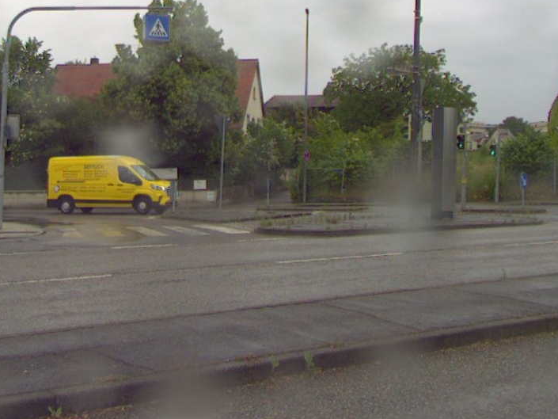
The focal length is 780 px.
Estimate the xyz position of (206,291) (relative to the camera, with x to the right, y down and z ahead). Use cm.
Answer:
(-82, 87, 882)

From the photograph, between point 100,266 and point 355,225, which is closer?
point 100,266

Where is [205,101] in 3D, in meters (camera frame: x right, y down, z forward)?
(-4.13, -5.79, 43.83)

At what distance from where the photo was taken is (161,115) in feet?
140

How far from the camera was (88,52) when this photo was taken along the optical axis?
6882 cm

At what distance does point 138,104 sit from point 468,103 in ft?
168

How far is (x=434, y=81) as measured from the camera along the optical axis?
274ft

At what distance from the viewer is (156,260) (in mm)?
11236

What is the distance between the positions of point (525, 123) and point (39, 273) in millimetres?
38286

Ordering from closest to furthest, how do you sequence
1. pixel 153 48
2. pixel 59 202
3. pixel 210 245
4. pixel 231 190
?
1. pixel 210 245
2. pixel 59 202
3. pixel 153 48
4. pixel 231 190

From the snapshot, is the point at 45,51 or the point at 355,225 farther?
the point at 45,51

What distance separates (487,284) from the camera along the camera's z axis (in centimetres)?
904

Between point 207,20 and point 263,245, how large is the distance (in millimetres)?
33793

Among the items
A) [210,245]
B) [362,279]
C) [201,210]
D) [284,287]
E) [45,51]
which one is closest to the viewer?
[284,287]

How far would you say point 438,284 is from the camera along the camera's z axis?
8.80 metres

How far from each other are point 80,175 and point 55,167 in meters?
1.37

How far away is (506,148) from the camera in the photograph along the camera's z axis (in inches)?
1727

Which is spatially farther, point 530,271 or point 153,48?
point 153,48

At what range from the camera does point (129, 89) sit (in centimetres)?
4127

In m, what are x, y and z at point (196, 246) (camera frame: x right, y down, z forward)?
(-1.40, 0.61, 13.20)

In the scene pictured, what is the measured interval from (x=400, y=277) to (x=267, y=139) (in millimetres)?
42330

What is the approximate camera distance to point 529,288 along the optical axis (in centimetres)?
892

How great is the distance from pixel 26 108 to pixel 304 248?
3548cm
